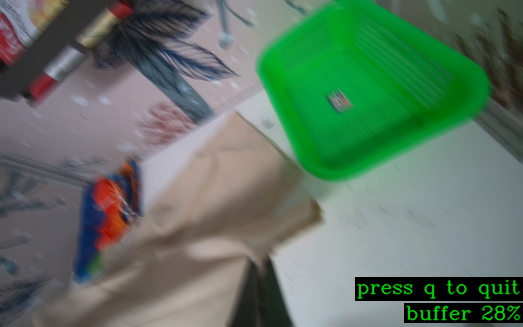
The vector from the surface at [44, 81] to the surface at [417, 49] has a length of sixty-six centimetres.
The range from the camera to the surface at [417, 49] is thirty centimetres.
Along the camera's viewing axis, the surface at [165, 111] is sixty-two centimetres out.
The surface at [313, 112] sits forty-four centimetres from the camera.
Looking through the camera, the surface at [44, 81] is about thirty-four centimetres away.
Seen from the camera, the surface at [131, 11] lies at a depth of twenty-nine centimetres.
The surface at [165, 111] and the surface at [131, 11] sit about thirty-six centimetres from each other.
